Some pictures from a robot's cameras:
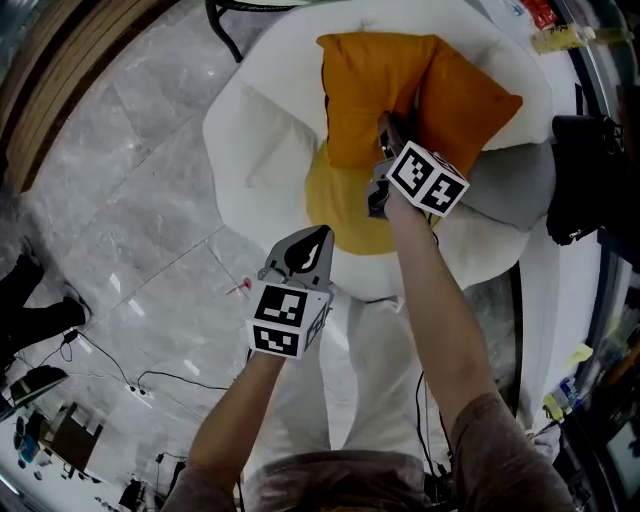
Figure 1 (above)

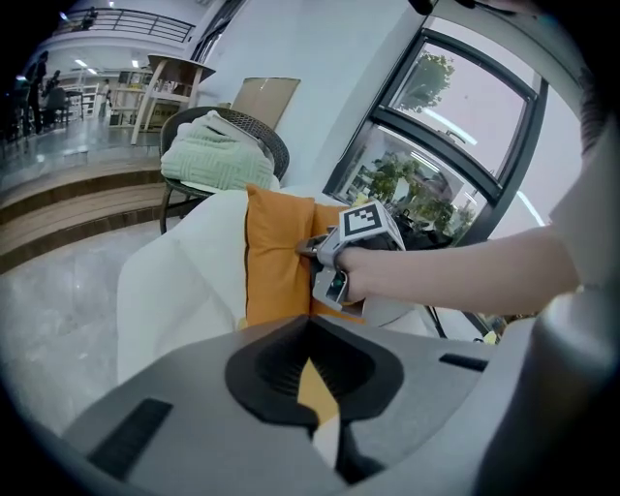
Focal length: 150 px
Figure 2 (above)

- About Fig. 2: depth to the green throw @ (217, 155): 36.1 centimeters
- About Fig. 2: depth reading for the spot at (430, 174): 69.1 centimeters
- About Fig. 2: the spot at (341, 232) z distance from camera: 20.3 centimeters
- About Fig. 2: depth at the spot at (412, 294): 13.8 centimeters
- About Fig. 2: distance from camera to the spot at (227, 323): 28.4 centimeters
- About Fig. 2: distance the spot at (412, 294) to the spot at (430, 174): 96.8 centimeters
